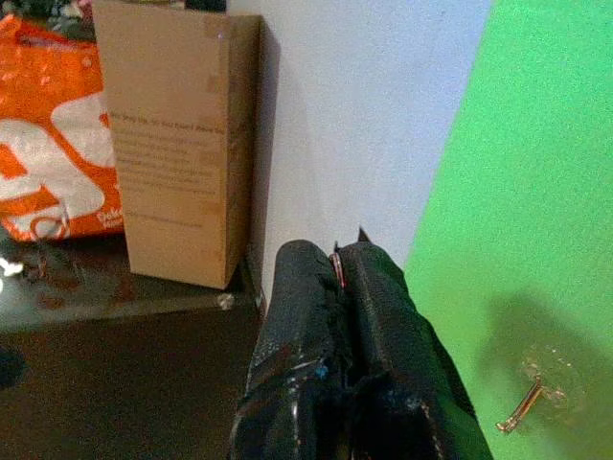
Input: In terms of distance from the camera, does the point at (261, 66) exceed the point at (242, 17)? (Y/N)
Output: Y.
Input: Which is nearest the camera out of the point at (370, 364) and the point at (497, 170)?
Output: The point at (370, 364).
Input: What distance is the point at (545, 110) from the camera at, in cm?
Output: 13.9cm.
Input: What's nearer the camera in this picture, the point at (159, 174) or the point at (349, 283)?
Output: The point at (349, 283).
Input: I'd like to know the distance between the point at (349, 283) and the point at (159, 174). In cm, please.
Output: 51.0cm.
